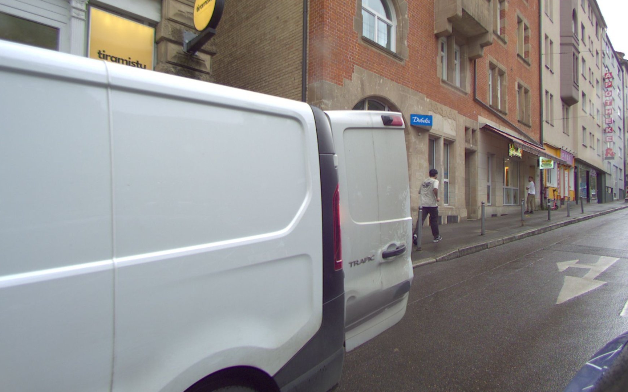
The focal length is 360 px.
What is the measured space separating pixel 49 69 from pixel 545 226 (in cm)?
1440

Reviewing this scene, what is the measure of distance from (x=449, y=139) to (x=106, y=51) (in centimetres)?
1368

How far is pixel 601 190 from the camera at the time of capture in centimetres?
3552

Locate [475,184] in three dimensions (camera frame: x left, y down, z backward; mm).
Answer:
(-6693, -464, -15018)

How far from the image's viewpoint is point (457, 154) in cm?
1362

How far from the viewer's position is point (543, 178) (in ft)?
69.9

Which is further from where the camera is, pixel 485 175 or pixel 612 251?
pixel 485 175

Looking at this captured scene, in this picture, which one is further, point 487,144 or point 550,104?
point 550,104

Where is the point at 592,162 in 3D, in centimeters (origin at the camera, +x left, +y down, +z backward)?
(-2429, -281, -3181)

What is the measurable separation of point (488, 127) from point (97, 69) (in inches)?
653

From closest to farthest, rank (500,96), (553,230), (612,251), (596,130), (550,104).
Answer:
(612,251)
(553,230)
(500,96)
(550,104)
(596,130)

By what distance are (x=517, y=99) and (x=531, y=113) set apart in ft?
8.48

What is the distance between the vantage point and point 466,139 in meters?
14.1

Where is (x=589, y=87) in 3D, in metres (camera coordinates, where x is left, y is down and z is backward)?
(-22.82, -8.71, -30.00)

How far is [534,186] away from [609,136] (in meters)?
24.9

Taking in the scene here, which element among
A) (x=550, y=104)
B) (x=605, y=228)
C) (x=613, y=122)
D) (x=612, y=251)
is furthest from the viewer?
(x=613, y=122)

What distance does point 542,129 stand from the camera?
21331 millimetres

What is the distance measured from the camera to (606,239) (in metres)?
10.5

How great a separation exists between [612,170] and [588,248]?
42727mm

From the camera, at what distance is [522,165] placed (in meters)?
19.4

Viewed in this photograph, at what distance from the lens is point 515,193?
18.7m

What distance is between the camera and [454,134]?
1345 cm
